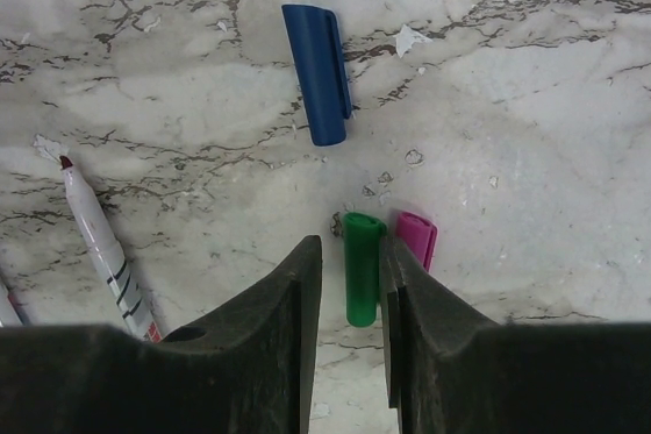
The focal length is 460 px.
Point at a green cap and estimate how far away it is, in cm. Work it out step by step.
Pixel: (362, 269)
Edges: (364, 214), (364, 327)
Apparent size = 327 − 214 = 113 px
Real size ≈ 4.1 cm
Depth = focal length × real size / apparent size = 460 × 4.1 / 113 = 16.7 cm
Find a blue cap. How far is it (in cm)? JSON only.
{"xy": [317, 71], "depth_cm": 13.3}
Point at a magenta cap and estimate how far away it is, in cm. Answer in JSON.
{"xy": [416, 237], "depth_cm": 15.4}
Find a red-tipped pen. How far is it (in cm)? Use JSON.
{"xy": [106, 246], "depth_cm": 15.4}
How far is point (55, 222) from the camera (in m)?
0.160
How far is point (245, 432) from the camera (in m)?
0.063
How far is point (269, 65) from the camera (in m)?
0.142
